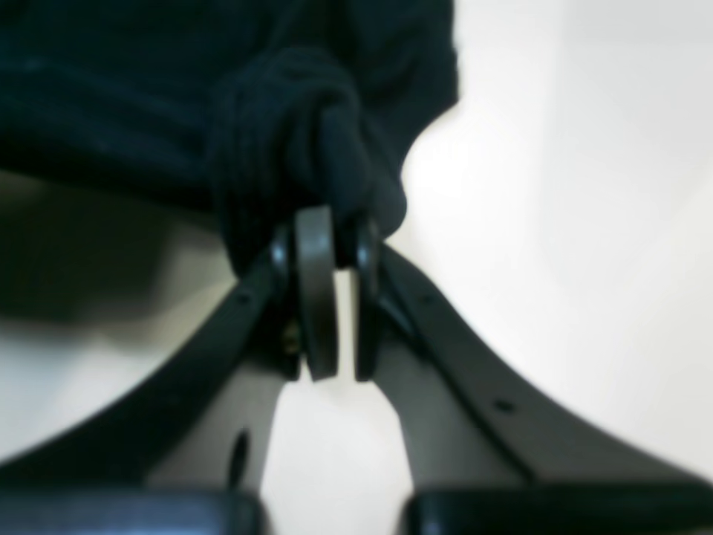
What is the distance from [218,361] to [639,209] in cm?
26.9

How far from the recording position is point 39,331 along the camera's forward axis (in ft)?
0.55

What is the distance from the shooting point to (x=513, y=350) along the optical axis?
8.60 inches

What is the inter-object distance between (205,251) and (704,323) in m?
0.29

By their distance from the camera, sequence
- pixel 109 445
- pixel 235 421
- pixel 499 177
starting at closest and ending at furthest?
pixel 109 445 → pixel 235 421 → pixel 499 177

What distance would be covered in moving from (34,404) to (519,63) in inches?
11.83

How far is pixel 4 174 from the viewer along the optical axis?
169 mm

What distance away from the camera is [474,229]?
22.1 centimetres

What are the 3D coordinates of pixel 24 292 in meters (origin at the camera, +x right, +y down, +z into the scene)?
(-0.142, 0.011, 0.167)

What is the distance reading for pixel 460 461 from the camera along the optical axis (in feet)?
0.20

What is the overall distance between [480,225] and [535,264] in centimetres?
3.8

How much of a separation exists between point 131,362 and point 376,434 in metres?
0.12

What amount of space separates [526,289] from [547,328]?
2.4cm

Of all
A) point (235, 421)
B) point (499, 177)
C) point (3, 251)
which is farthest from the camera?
point (499, 177)

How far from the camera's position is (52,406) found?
16.7cm

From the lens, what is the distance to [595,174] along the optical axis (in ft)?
0.80

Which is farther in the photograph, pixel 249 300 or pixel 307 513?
pixel 307 513

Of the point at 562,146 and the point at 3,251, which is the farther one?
the point at 562,146

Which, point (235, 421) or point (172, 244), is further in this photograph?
point (172, 244)

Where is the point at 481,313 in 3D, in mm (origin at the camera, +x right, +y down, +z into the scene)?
(65, 24, 217)

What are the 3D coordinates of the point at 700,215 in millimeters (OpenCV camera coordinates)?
(213, -32, 259)

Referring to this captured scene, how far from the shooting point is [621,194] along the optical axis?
9.70 inches

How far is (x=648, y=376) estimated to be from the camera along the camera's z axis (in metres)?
0.24
